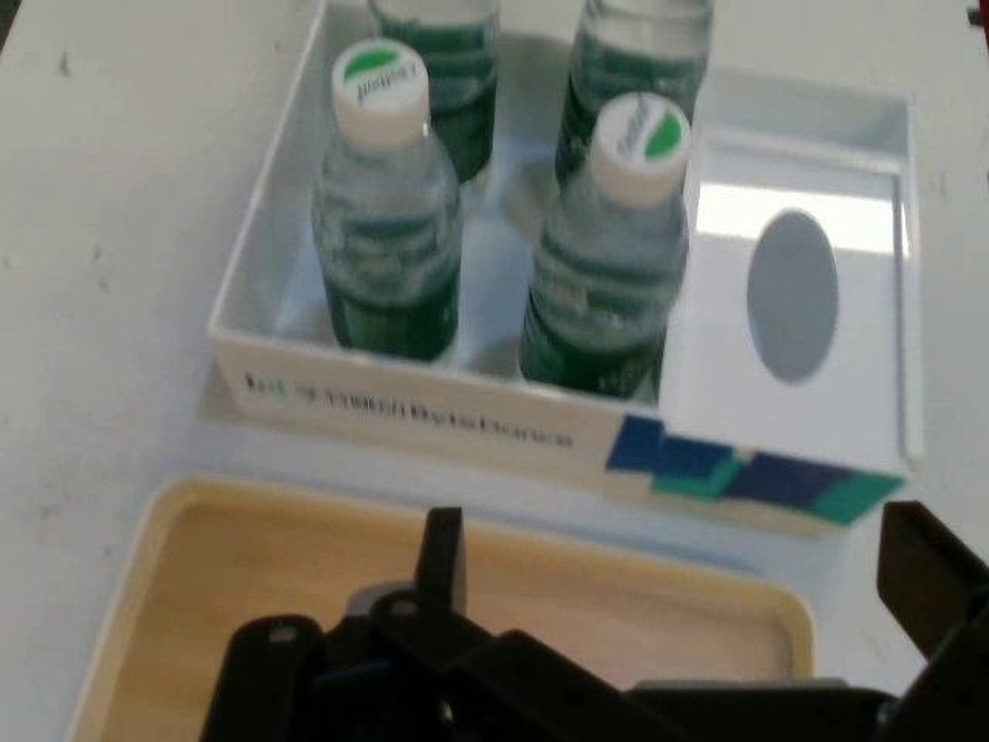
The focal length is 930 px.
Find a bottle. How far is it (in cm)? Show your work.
Location: (387, 200)
Opposite edges: (314, 200), (458, 200)
Size in pixels = 458 - 314 = 144 px
Physical size ≈ 5.4 cm
Depth = focal length * physical size / size in pixels = 930 * 5.4 / 144 = 34.9 cm
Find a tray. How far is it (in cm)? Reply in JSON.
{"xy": [227, 555], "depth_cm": 43.1}
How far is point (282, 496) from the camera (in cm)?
44.1
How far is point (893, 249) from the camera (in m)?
0.440
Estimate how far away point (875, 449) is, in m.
0.396
